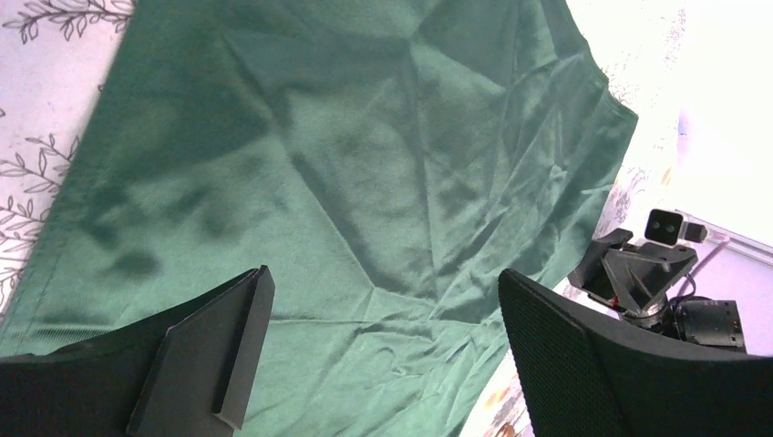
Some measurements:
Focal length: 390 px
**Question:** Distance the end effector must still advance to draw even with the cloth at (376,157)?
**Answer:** 0.072 m

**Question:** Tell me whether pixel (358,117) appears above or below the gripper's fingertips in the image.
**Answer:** above

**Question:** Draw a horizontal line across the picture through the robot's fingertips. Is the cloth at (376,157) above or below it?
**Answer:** above

